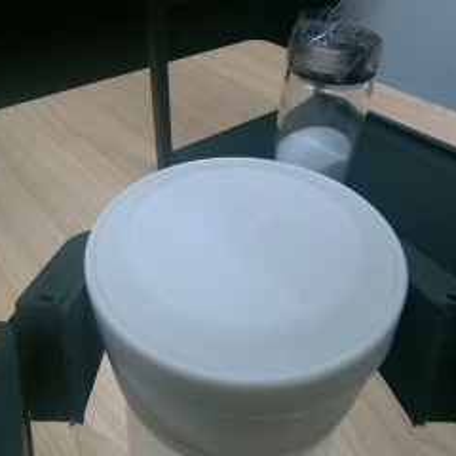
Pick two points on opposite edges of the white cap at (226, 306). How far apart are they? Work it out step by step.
Actual span ≈ 5.1 cm
Endpoints: (94, 306), (401, 306)
Apparent span = 401 - 94 = 307 px
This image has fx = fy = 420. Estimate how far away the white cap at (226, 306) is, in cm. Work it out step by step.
Depth = focal length · actual span / apparent span = 420 · 5.1 / 307 = 7.0 cm
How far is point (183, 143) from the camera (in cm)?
44.5
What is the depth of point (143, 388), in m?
0.07
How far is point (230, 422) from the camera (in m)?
0.06
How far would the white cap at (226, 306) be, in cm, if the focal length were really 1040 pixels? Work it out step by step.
Depth = focal length · actual span / apparent span = 1040 · 5.1 / 307 = 17.3 cm
